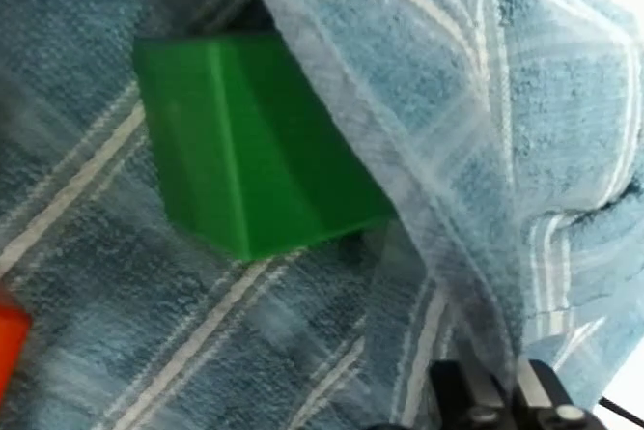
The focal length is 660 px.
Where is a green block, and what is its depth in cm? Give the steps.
Location: (269, 187)
Opposite edges: (230, 34), (290, 250)
Size in the image = sqrt((290 - 230)^2 + (250 - 34)^2) = 224 px
True size ≈ 5.0 cm
Distance from the camera = focal length * true size / size in the image = 660 * 5.0 / 224 = 14.7 cm
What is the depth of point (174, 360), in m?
0.211
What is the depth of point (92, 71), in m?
0.169
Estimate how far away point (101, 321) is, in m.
0.192
